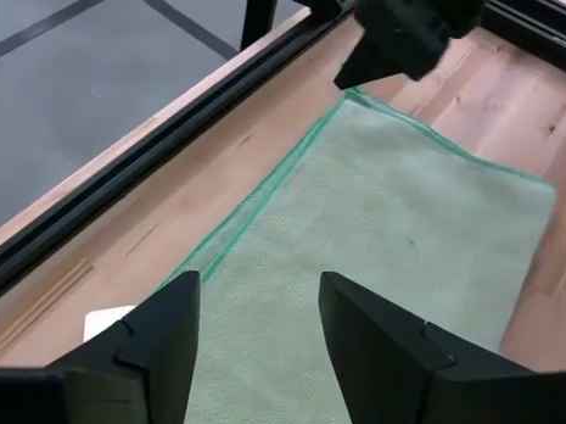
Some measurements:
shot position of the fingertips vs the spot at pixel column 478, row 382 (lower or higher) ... higher
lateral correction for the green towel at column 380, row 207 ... right
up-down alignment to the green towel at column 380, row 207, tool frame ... down by 3.9 cm
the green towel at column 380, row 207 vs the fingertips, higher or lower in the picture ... higher
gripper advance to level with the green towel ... 20.0 cm
